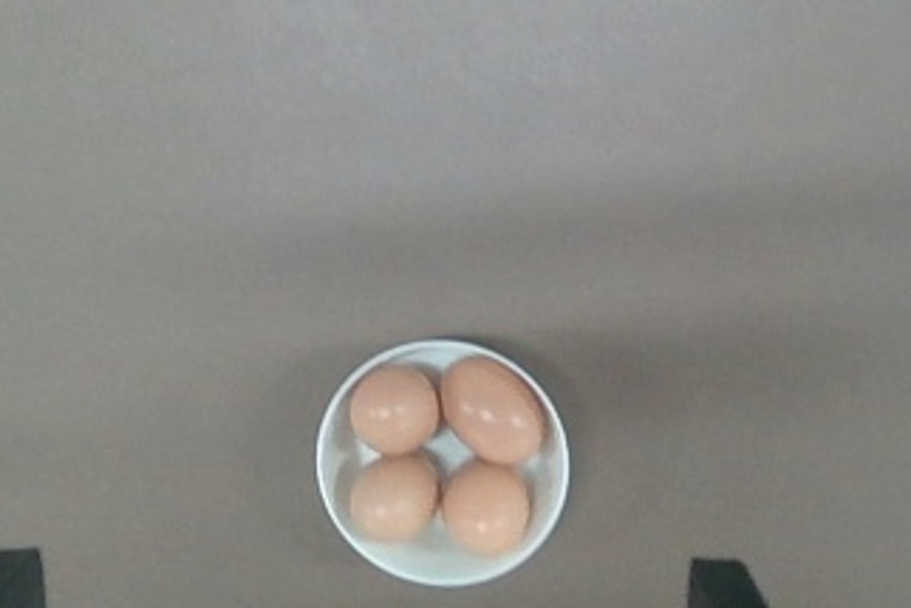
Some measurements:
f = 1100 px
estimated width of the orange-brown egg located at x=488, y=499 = 4 cm
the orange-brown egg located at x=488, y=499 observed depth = 52 cm
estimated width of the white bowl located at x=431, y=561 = 12 cm
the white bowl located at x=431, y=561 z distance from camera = 53 cm
